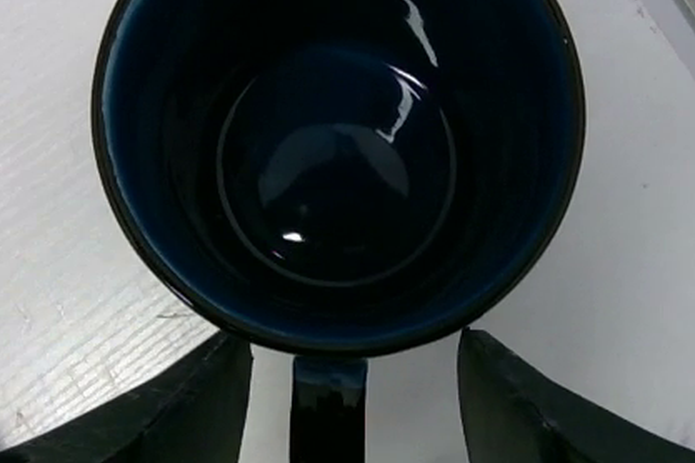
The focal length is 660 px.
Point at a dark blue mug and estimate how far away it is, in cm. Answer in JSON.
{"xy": [340, 120], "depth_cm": 18.5}
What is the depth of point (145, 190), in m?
0.127
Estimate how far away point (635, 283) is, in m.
0.208
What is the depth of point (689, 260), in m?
0.209
